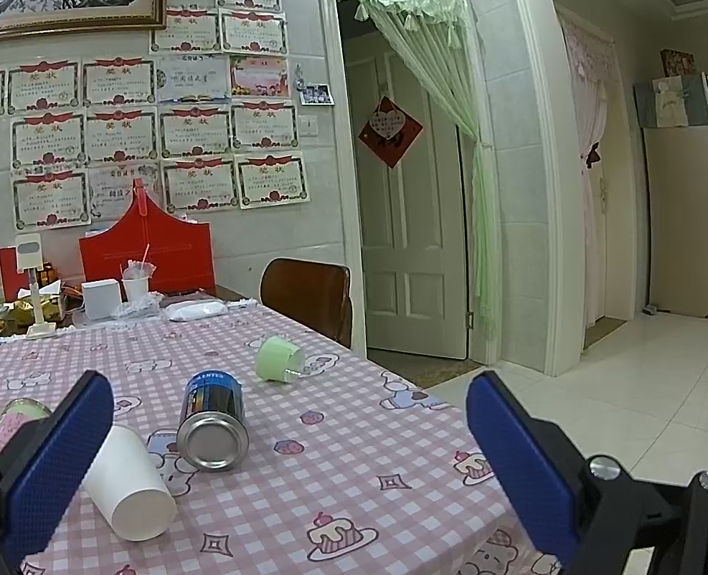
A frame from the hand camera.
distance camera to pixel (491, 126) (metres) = 2.18
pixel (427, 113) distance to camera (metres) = 2.32
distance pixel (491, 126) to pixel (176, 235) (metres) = 1.73
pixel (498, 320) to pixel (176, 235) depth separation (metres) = 1.11
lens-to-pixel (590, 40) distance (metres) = 2.19
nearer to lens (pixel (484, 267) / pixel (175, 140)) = pixel (175, 140)
